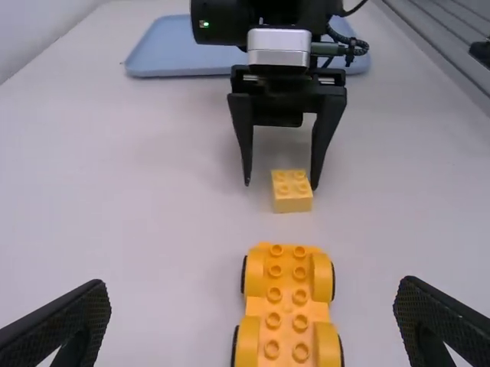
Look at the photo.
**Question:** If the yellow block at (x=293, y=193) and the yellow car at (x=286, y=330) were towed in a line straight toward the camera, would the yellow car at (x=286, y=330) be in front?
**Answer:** yes

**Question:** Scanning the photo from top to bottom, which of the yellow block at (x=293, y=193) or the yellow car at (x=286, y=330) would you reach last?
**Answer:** the yellow car

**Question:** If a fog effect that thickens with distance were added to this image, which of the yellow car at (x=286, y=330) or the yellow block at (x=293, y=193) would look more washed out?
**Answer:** the yellow block

